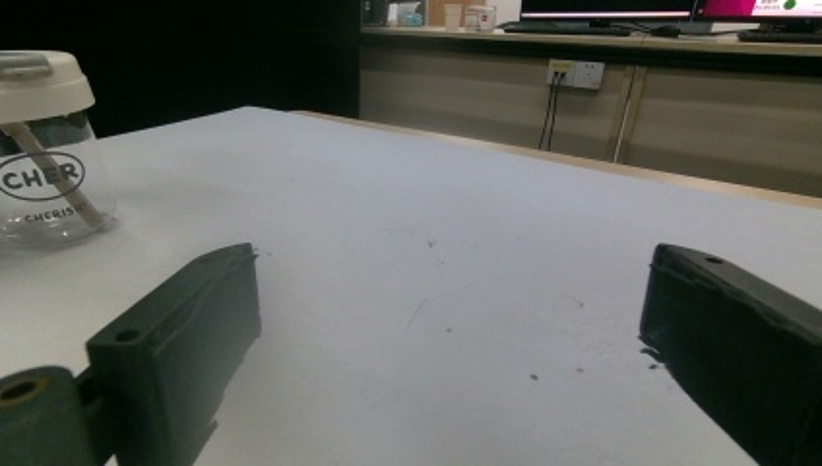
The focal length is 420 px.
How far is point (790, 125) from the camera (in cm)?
116.5
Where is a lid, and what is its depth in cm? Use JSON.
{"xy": [43, 82], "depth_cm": 24.7}
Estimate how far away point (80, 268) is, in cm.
26.0
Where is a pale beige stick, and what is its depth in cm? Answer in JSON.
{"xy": [72, 197], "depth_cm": 27.8}
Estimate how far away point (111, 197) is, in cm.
30.5
